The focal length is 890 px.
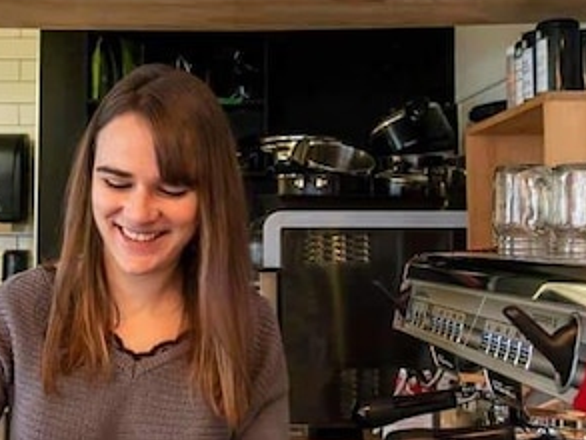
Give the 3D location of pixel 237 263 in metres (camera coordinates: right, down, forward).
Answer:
(-0.07, 0.05, 1.04)

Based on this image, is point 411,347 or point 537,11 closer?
point 537,11

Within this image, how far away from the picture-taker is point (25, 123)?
13.0 feet

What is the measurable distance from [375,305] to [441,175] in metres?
0.44

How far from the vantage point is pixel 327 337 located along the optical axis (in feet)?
7.61

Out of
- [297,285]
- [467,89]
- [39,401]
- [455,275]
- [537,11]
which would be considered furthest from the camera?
[467,89]

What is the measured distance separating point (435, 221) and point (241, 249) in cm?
137

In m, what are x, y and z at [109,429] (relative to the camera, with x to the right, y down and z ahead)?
(-0.21, 0.24, 0.99)

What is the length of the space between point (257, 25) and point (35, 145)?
2132 mm

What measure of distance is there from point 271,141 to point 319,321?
0.72 metres

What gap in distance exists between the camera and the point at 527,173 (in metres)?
1.45

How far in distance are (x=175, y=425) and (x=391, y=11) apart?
1.21 meters

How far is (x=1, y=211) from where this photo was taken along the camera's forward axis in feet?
12.1

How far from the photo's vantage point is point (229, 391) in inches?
39.3

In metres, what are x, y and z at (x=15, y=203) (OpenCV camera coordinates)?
(-1.19, -0.07, 3.71)

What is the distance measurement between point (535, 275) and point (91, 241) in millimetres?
508

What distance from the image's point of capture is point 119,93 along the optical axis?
3.33 feet

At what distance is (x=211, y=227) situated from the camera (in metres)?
1.01

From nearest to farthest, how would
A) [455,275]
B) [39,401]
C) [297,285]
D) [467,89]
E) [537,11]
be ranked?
[39,401], [455,275], [537,11], [297,285], [467,89]

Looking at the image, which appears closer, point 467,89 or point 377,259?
point 377,259

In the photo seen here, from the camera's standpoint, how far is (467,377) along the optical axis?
1.74 m

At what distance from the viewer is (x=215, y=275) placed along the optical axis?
1.03 meters

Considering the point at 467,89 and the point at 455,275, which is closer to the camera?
the point at 455,275
